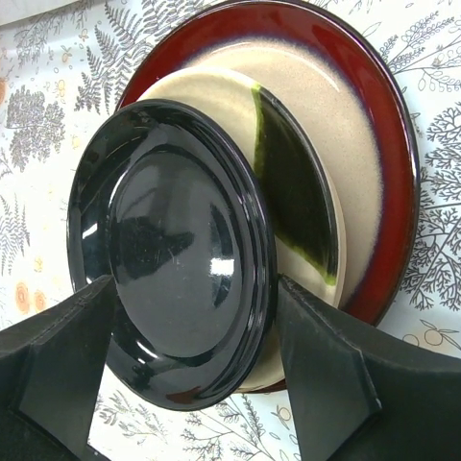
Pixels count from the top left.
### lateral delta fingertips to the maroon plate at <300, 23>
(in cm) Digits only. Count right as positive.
+5

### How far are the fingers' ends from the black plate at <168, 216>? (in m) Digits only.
0.04

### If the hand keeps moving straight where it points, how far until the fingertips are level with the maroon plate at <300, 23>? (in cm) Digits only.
10

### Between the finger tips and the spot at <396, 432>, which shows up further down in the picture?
the spot at <396, 432>

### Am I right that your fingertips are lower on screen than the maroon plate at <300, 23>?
yes

